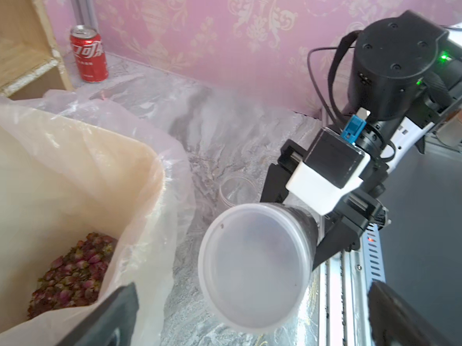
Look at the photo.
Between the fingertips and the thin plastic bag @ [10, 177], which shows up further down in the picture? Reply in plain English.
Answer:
In the picture, the fingertips appear further down.
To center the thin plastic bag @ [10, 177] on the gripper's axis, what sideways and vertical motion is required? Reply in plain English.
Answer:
Move 0.266 m to the left and 0.068 m down.
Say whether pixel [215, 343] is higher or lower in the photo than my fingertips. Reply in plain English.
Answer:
In the photo, pixel [215, 343] appears lower than the fingertips.
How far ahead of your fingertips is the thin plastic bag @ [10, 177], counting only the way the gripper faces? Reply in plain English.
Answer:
I'd say 0.181 m.
